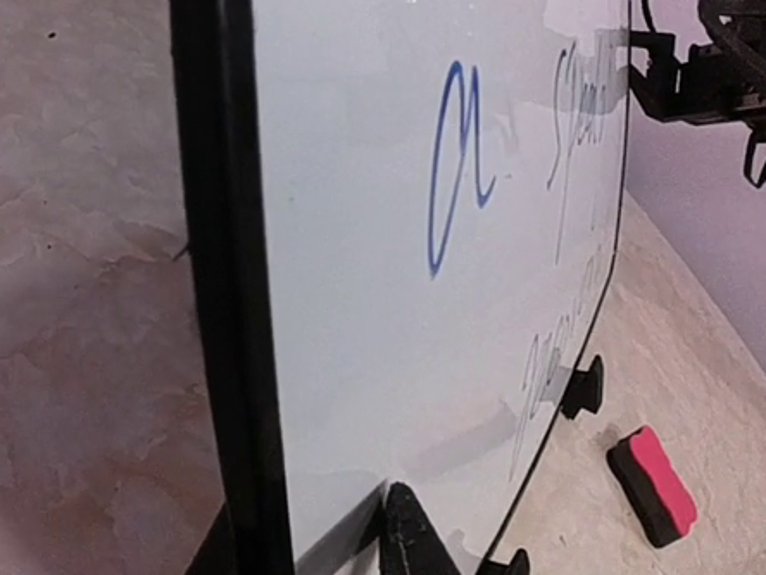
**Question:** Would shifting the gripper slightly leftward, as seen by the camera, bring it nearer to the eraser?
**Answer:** no

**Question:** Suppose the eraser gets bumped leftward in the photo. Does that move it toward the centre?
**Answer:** yes

